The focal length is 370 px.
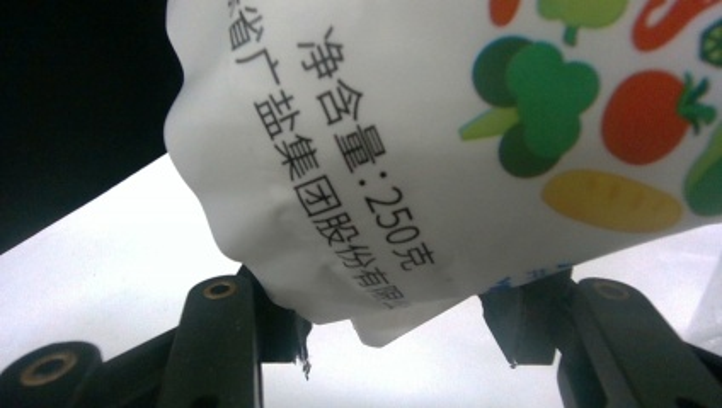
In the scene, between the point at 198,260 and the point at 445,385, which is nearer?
the point at 445,385

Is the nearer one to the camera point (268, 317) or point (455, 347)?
point (268, 317)

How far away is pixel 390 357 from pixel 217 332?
0.400ft

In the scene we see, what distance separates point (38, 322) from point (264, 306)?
245 millimetres

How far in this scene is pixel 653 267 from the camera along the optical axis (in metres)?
0.18

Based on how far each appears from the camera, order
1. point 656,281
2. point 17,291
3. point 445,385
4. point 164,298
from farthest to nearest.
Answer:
point 17,291 > point 164,298 > point 656,281 > point 445,385

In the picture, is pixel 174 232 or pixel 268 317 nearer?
pixel 268 317

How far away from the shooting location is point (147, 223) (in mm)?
309

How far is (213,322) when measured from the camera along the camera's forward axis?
0.06m

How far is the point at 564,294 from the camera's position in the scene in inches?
2.85

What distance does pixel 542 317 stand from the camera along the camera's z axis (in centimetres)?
7.5

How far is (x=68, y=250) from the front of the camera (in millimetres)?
297

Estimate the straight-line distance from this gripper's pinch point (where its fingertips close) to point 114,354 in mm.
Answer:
182

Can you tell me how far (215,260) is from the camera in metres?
0.25

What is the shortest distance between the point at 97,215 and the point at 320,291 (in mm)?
358

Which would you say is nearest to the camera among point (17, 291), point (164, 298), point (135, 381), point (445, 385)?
point (135, 381)

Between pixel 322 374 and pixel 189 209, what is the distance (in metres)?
0.21

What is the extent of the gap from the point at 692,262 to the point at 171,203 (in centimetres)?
36.5

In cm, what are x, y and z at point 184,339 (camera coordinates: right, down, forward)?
(-2.8, 2.2, 5.9)

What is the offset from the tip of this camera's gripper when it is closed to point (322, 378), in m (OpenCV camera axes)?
(-0.026, 0.071, 0.052)

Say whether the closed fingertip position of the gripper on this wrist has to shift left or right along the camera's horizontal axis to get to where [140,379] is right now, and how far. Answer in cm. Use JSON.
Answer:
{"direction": "left", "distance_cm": 4.4}

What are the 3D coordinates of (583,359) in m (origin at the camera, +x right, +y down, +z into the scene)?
(0.040, 0.028, 0.065)

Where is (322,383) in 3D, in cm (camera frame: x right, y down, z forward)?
(-1.7, 7.9, 16.2)

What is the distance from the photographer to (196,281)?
0.23m

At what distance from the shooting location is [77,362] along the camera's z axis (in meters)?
0.06

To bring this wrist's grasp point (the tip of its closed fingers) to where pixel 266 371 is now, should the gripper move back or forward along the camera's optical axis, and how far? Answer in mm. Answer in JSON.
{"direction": "forward", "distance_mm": 59}
